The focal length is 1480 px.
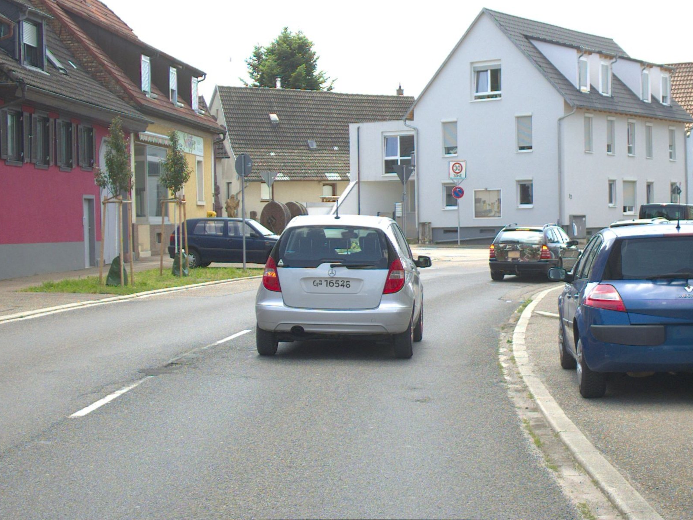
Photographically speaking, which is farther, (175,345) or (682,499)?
(175,345)

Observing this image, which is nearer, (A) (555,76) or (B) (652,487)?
(B) (652,487)

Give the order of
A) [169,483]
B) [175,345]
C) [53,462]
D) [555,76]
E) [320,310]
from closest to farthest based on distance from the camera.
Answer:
[169,483]
[53,462]
[320,310]
[175,345]
[555,76]

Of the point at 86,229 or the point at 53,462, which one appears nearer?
the point at 53,462

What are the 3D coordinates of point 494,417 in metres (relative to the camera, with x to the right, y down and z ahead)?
(1.16, 1.23, 11.63)

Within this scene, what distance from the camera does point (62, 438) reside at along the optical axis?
1044 cm

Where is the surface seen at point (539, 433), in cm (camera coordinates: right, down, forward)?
(142, 127, 1093)

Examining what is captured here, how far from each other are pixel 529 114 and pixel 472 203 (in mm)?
5343

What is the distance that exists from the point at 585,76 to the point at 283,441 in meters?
62.3

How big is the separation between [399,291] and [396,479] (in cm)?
701

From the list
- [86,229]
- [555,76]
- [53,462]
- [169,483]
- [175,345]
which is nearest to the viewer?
[169,483]

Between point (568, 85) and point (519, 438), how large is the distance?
2360 inches

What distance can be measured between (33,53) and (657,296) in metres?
27.1

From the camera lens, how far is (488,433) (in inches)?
425

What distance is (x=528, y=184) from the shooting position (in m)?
70.7

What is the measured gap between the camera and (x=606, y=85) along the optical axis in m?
73.0

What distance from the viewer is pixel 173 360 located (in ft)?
52.8

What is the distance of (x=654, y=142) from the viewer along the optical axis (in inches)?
3014

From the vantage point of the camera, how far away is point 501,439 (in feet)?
34.6

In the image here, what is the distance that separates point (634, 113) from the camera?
74347 mm

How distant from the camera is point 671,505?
8023 millimetres

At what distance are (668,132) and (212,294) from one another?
5358 cm

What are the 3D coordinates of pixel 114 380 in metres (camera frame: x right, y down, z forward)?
(-2.18, 1.13, 14.00)
